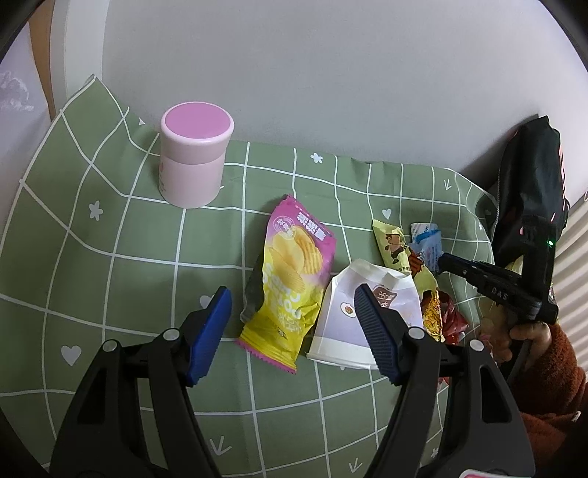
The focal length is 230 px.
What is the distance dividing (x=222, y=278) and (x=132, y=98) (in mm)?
186

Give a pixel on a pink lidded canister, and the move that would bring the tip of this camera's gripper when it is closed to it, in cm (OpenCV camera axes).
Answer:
(195,162), offset (-6.1, -8.1, -0.2)

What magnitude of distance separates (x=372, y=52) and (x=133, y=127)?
222 millimetres

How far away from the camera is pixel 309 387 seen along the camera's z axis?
0.132 meters

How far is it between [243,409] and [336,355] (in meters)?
0.070

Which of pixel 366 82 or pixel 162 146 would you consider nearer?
pixel 162 146

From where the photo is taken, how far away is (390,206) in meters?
0.262

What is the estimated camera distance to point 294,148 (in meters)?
0.224

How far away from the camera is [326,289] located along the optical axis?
0.163m

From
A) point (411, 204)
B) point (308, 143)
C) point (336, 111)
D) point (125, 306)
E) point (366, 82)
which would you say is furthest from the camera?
point (411, 204)

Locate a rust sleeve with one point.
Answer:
[544, 368]

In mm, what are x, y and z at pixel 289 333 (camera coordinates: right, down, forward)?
(-1, 60, 130)

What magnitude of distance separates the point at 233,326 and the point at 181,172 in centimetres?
10.7

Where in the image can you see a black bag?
[529,191]

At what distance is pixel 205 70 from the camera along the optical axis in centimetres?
14.3

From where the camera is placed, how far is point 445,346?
0.067 metres

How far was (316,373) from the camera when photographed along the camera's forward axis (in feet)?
0.458

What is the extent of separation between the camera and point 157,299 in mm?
122

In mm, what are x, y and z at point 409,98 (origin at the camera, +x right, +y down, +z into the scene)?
(126, -148, 186)

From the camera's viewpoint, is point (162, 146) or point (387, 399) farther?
point (387, 399)

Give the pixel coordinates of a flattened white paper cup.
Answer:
[353,324]
